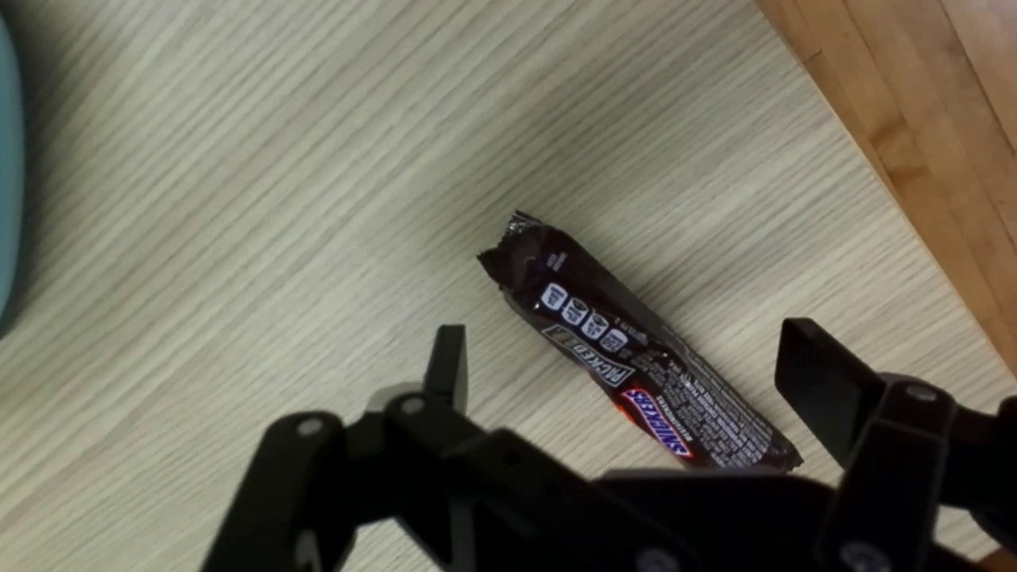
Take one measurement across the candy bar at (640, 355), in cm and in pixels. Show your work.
Real size ~ 3.4 cm
Opposite edges: (606, 393), (669, 325)
Size in pixels = sqrt((669 - 606)**2 + (393 - 325)**2) = 93 px
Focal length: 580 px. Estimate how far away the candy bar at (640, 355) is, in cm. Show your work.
Distance from the camera = focal length * real size / size in pixels = 580 * 3.4 / 93 = 21.2 cm
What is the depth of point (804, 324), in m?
0.150
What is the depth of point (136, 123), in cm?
20.4
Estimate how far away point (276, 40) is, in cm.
19.8
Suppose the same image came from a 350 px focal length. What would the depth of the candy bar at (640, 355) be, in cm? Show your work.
Distance from the camera = focal length * real size / size in pixels = 350 * 3.4 / 93 = 12.8 cm
